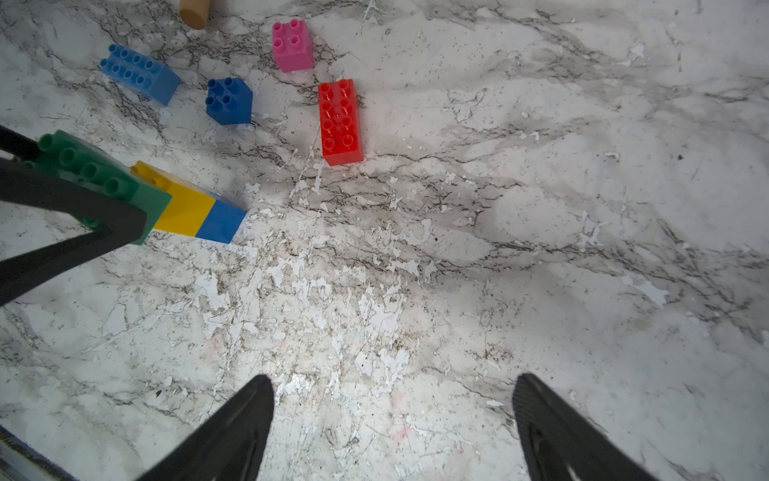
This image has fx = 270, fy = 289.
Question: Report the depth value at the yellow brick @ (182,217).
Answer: Depth: 191 mm.

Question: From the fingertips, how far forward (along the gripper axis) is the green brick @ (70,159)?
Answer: The green brick @ (70,159) is 71 mm ahead.

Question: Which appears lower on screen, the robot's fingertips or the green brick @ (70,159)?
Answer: The robot's fingertips are lower in the 2D image.

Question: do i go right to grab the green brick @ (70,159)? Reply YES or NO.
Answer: NO

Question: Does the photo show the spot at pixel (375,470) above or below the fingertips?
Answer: In the photo, the spot at pixel (375,470) is below the fingertips.

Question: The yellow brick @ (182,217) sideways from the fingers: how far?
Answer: Just about 146 mm to the left.

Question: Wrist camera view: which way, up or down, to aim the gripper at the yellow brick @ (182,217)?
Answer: Move up in the image.

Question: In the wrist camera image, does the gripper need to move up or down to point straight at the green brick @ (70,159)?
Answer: Camera frame says up.

